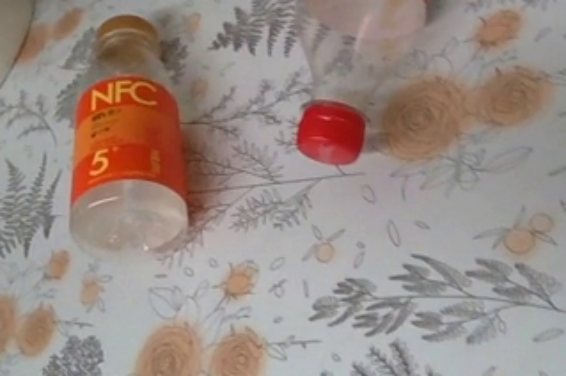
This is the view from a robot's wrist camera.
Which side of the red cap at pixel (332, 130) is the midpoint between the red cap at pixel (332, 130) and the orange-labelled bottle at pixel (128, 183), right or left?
left
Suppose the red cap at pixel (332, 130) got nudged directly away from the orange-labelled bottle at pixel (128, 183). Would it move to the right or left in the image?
right
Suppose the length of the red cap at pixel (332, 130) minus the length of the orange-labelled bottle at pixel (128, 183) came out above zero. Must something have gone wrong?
yes
